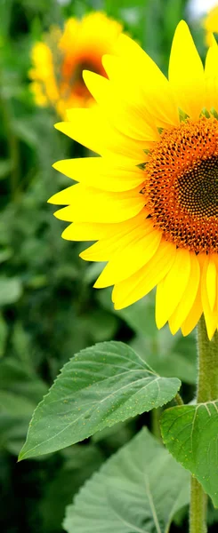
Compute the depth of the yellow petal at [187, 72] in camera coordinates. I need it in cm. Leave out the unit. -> 90.0
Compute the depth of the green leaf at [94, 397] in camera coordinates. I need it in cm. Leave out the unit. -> 90.5
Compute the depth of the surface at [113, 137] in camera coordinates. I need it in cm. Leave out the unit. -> 93.3
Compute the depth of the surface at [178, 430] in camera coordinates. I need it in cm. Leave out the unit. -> 88.0
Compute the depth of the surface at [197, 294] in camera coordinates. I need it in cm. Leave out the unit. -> 93.8
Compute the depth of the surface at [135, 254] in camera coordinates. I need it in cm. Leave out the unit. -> 94.1
